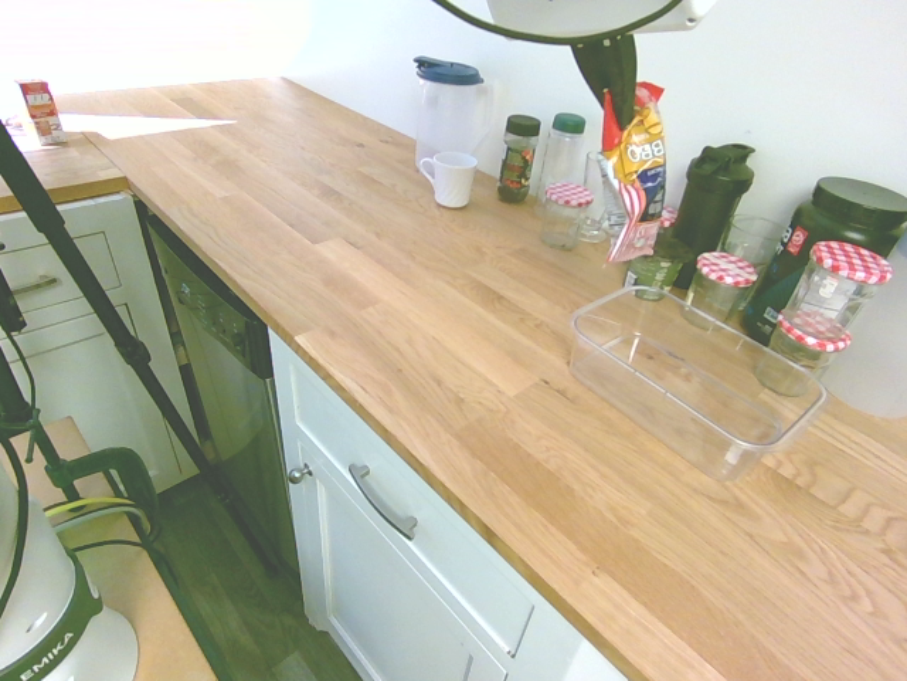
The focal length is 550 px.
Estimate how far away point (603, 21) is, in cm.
43.3
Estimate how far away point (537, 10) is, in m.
0.468
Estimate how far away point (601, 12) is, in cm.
42.7
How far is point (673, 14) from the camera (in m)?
0.389
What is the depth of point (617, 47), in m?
0.453
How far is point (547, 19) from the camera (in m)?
0.468
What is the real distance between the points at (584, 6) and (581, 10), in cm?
0.5
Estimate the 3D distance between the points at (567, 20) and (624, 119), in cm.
10.3
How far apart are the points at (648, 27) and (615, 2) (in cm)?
3.1
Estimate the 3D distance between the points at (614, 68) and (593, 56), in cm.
2.2
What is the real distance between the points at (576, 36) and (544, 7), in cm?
3.5
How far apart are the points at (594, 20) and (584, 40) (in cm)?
3.2
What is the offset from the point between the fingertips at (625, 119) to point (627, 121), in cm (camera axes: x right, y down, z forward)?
-0.3, 0.6, -1.3
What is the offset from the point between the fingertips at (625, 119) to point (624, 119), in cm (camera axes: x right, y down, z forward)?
-0.6, 0.6, -1.4
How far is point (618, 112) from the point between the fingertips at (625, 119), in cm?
2.0
